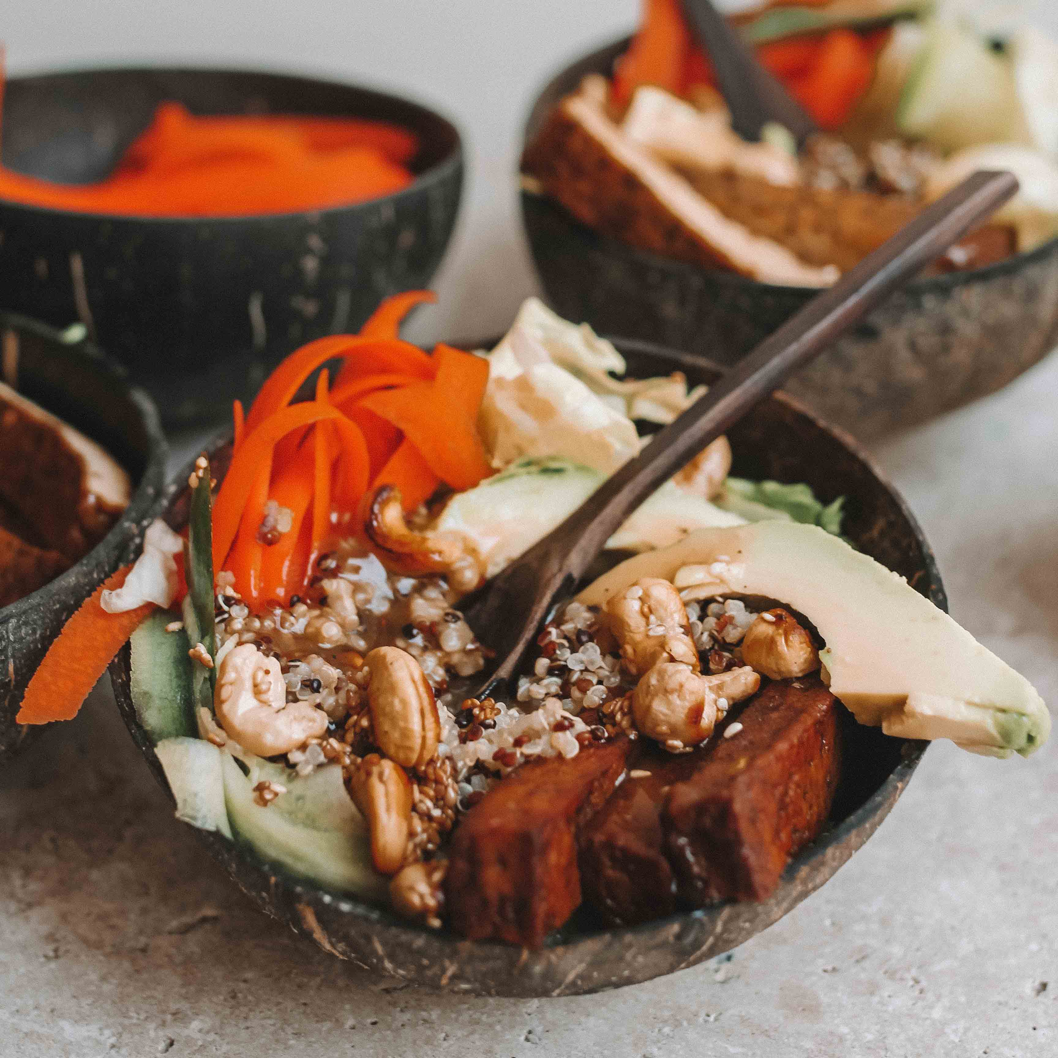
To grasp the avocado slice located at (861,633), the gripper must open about 0.8 inches.
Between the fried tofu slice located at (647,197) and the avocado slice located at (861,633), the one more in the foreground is the avocado slice.
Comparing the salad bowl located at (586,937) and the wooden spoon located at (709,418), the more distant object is the wooden spoon.
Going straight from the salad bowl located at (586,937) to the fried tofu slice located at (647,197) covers 7.5 inches.
